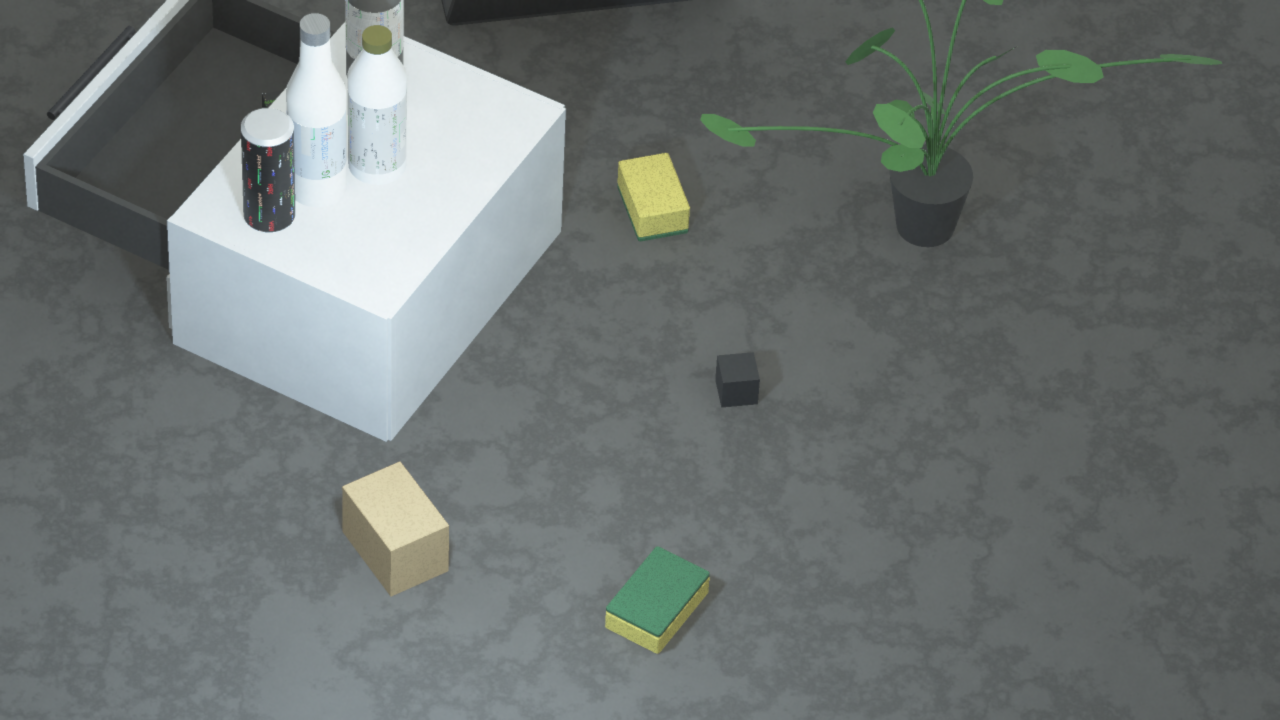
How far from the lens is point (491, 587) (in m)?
5.012

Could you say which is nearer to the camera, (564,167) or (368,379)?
(368,379)

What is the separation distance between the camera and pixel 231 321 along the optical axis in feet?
16.853

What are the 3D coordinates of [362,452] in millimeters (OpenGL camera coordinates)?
(-285, -95, -5126)

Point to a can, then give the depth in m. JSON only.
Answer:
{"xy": [268, 170], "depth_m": 5.000}

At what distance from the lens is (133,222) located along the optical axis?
513.2cm

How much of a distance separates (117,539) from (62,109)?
1.626 feet

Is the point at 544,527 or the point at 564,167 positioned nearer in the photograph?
the point at 544,527

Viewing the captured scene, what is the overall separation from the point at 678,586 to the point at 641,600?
0.136 ft

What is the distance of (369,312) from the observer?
500.5cm

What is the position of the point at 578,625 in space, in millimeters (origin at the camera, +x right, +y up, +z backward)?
(-61, -265, -4983)

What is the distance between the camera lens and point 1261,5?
562.1cm

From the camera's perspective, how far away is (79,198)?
202.87 inches

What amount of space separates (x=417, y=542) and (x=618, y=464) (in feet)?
0.886

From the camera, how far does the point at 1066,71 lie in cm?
520.3

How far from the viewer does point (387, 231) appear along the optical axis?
200.02 inches

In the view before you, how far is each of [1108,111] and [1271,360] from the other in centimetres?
39.4
